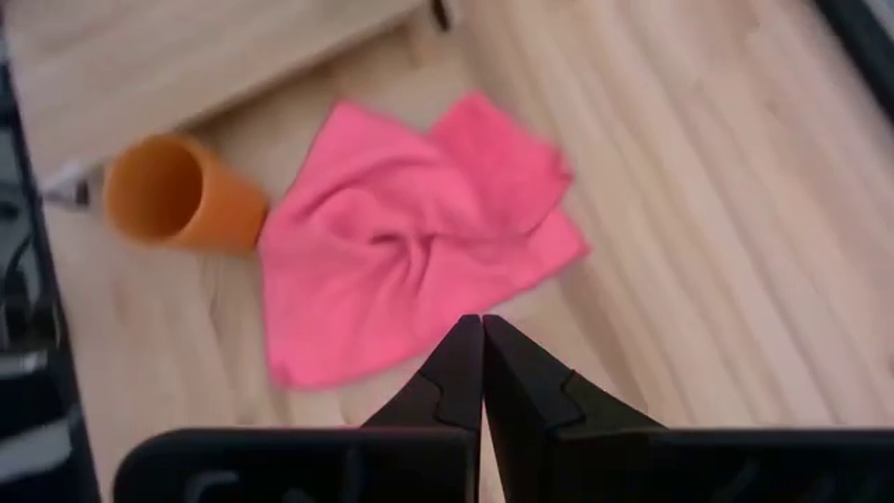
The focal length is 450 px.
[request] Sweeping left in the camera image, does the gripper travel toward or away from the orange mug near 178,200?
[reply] Toward.
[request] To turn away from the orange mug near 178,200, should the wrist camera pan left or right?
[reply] Right.
